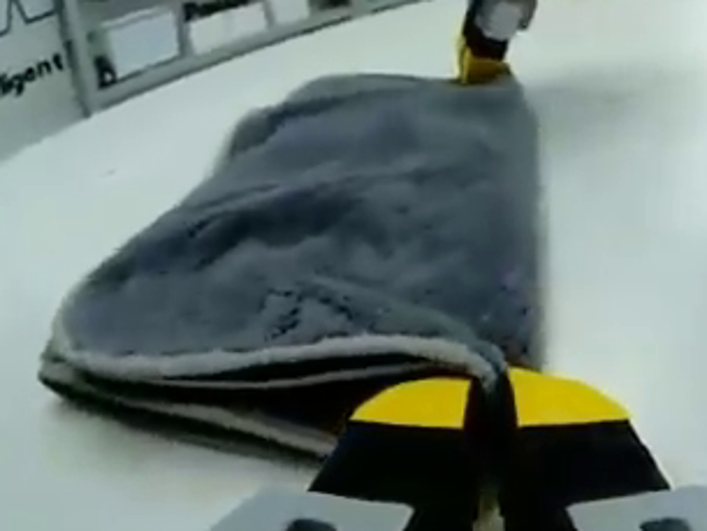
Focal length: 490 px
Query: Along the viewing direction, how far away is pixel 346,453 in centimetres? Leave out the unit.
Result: 8.8
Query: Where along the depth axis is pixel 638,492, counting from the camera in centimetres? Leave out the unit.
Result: 6.5
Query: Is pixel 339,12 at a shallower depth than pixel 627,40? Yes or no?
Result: No.
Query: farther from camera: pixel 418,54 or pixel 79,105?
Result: pixel 79,105
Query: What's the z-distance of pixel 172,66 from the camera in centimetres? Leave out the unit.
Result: 220.1
